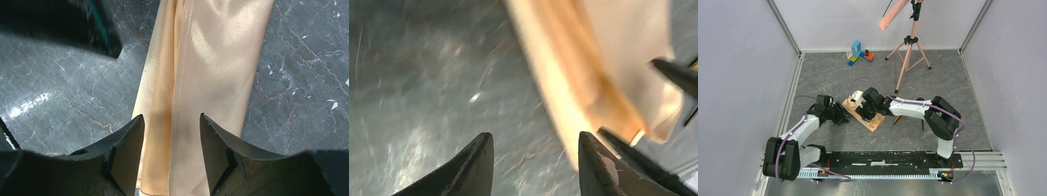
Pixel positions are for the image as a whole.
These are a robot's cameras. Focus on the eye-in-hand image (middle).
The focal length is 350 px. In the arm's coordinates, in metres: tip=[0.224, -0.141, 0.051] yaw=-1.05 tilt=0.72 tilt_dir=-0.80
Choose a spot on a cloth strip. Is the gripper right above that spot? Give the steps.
Cloth strip: at (594, 20)
Going straight down, the gripper lands at: (480, 90)
Error right in the picture ≈ 0.057 m
Error up in the picture ≈ 0.026 m
Picture right, in the arm's axes = (cos(yaw), sin(yaw)) = (cos(-1.05), sin(-1.05)) = (0.498, -0.867)
Picture up, in the arm's axes = (-sin(yaw), cos(yaw)) = (0.867, 0.498)
Move = error right · picture right + error up · picture up = 0.057 · (0.498, -0.867) + 0.026 · (0.867, 0.498) = (0.051, -0.036) m
Goal = tip + move = (0.224, -0.141) + (0.051, -0.036) = (0.275, -0.177) m
Distance to move = √(0.051² + (-0.036)²) = 0.062 m
Lined up (within 0.02 m)? 0.062 ≥ 0.02, so no
